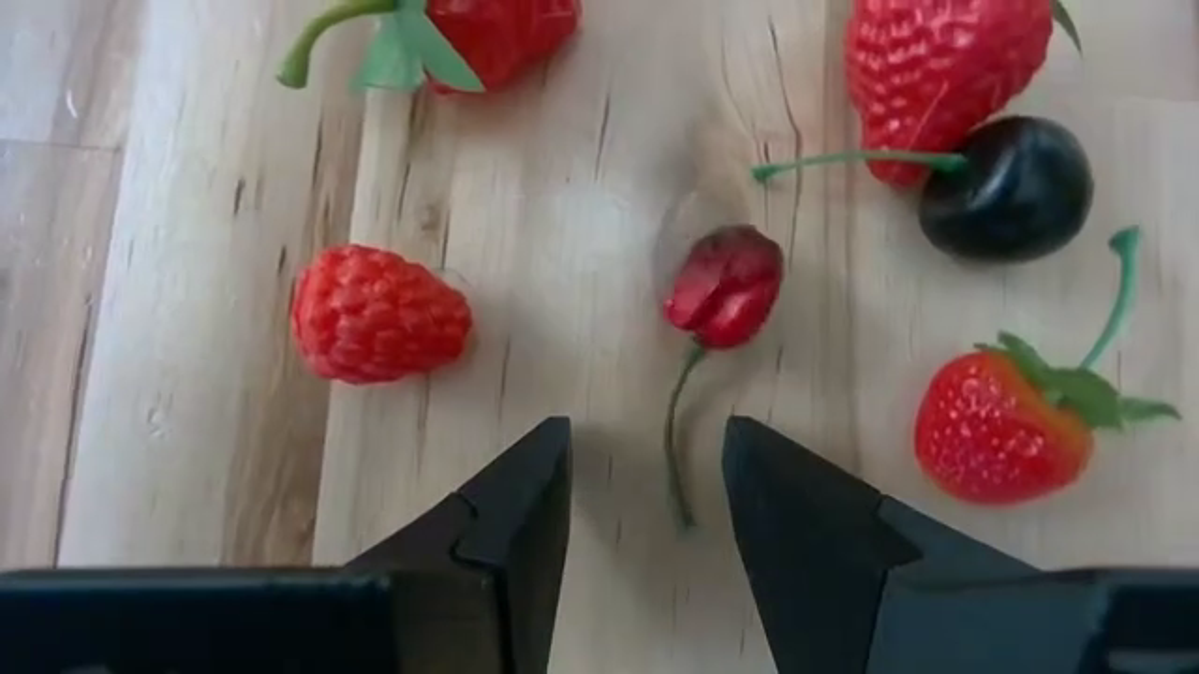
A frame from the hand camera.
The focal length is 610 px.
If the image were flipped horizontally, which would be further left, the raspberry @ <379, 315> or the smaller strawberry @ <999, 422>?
the smaller strawberry
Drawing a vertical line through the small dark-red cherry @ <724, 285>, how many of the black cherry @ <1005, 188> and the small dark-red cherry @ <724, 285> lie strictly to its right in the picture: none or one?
one
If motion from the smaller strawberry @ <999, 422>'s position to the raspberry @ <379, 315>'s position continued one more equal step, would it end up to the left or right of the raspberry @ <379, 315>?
left
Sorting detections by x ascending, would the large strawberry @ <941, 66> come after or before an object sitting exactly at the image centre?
after
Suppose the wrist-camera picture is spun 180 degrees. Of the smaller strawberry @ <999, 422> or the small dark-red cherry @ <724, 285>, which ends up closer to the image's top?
the smaller strawberry
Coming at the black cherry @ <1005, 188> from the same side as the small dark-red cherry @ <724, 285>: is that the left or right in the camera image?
left
